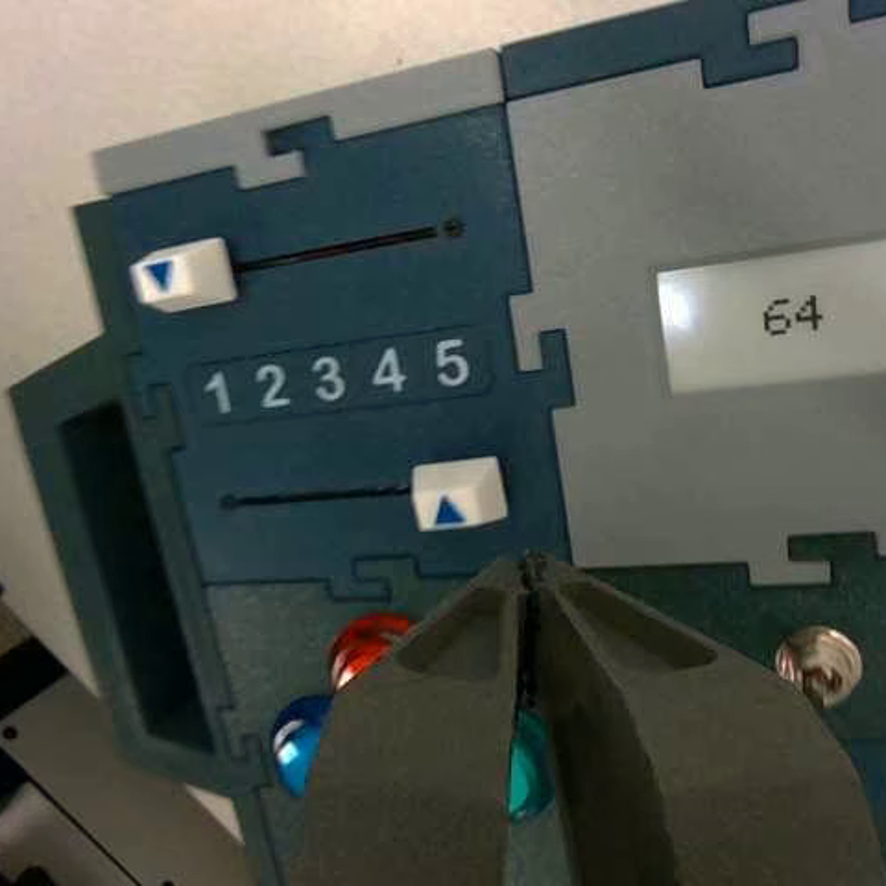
After rotating the image 360 degrees, does the bottom slider at (x=456, y=491) appear to the left of the display at (x=800, y=314)?
Answer:
Yes.
Sweeping your gaze from the left side of the picture, which of the top slider at (x=183, y=277) or the bottom slider at (x=456, y=491) would you notice earlier?
Answer:
The top slider.
Which direction, right or left, must x grow across the image so that the top slider at (x=183, y=277) gets a smaller x than the display at (x=800, y=314)?
Answer:
Right.
